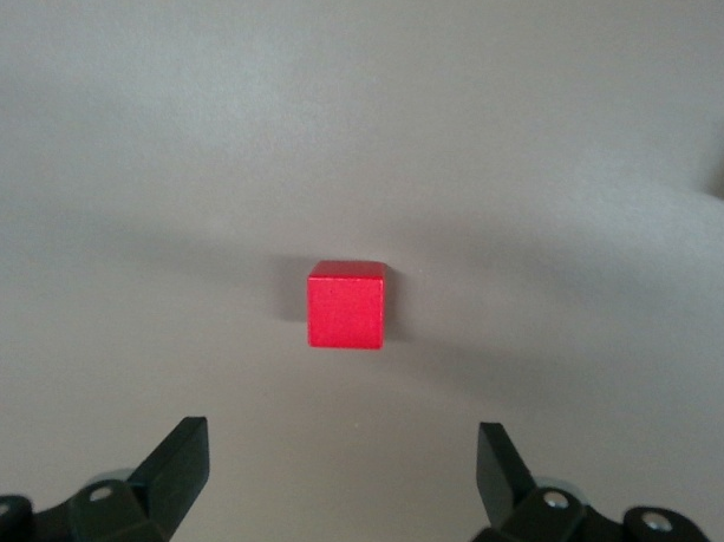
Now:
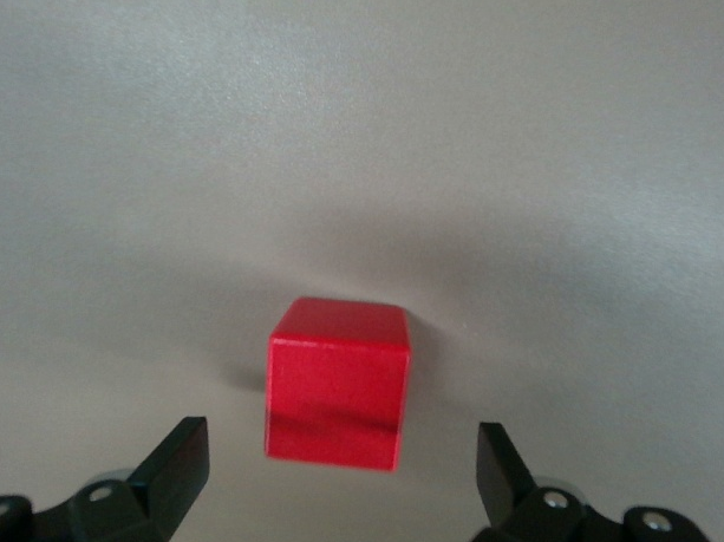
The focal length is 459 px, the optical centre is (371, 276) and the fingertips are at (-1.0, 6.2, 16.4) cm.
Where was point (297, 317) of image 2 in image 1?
[320, 268]
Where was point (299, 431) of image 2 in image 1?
[326, 327]
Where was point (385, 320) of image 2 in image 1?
[372, 268]
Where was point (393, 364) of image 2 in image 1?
[375, 287]
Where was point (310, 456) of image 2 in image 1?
[332, 342]
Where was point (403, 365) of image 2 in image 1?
[380, 287]
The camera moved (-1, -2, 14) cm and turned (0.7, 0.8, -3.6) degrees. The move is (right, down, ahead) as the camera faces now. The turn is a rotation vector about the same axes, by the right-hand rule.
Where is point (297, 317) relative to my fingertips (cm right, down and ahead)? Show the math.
Match in image 1: (320, 268)
Lens distortion: small
Without the rotation = (320, 268) rotated by (-0.7, -0.8, 3.6) degrees = (314, 270)
Shift in y = 270 - 317 = -47 px
Pixels from centre = 270 - 276 = -6 px
Depth = (focal length · move down - pixels from centre · move ahead) / shift = (459 · (-2) - (-6) · 14) / (-47) = (-918 - (-84)) / (-47) = -834 / (-47) = 17.7 cm
Right of the camera = (x - centre x) · depth / focal length = (297 - 371) · 17.7 / 459 = -2.9 cm
Down from the camera = (y - centre y) · depth / focal length = (317 - 276) · 17.7 / 459 = 1.6 cm
From the fingertips = (right, down, depth) - fingertips = (-2.9, 1.6, 17.7) - (-1.0, 6.2, 16.4) = (-1.9, -4.6, 1.3) cm
Between the fingers? no
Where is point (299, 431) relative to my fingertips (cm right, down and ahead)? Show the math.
Match in image 1: (326, 327)
Lens distortion: small
Without the rotation = (326, 327) rotated by (-0.7, -0.8, 3.6) degrees = (316, 330)
Shift in y = 330 - 431 = -101 px
Pixels from centre = 330 - 276 = 54 px
Depth = (focal length · move down - pixels from centre · move ahead) / shift = (459 · (-2) - 54 · 14) / (-101) = (-918 - 756) / (-101) = -1674 / (-101) = 16.6 cm
Right of the camera = (x - centre x) · depth / focal length = (299 - 371) · 16.6 / 459 = -2.6 cm
Down from the camera = (y - centre y) · depth / focal length = (431 - 276) · 16.6 / 459 = 5.6 cm
From the fingertips = (right, down, depth) - fingertips = (-2.6, 5.6, 16.6) - (-1.0, 6.2, 16.4) = (-1.6, -0.6, 0.2) cm
Between the fingers? yes
